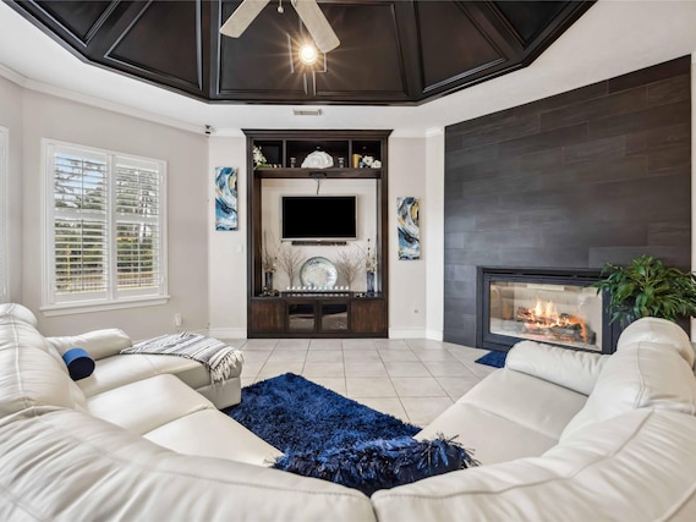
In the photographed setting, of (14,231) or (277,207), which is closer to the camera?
(14,231)

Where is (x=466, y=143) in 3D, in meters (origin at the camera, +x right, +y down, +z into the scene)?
(1.46, -1.46, 3.80)

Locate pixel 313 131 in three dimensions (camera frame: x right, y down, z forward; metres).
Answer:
(-0.47, -1.73, 3.99)

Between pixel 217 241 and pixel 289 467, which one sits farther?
pixel 217 241

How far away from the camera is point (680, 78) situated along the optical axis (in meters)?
2.69

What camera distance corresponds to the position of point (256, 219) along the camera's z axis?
421cm

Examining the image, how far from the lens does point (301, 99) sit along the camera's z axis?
10.2 feet

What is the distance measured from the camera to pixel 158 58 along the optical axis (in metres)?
2.62

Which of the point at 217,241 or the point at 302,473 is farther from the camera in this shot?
the point at 217,241

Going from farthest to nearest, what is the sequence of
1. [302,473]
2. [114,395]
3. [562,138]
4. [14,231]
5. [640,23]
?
[562,138] → [14,231] → [640,23] → [114,395] → [302,473]

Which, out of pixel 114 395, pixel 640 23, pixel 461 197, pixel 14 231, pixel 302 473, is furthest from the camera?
pixel 461 197

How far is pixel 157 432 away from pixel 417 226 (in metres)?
3.60

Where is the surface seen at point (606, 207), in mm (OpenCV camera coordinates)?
(2485, -524, 3024)

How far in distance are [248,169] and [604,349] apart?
4547 mm

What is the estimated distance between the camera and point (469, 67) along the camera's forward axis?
9.06 feet

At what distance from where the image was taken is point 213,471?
18.6 inches

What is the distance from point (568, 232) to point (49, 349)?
164 inches

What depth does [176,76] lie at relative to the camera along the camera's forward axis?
2.80 meters

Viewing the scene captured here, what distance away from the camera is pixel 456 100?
3.30 m

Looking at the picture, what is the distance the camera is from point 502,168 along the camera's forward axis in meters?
3.57

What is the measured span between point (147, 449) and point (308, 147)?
427 centimetres

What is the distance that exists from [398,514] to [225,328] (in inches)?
162

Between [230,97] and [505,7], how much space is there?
252 centimetres
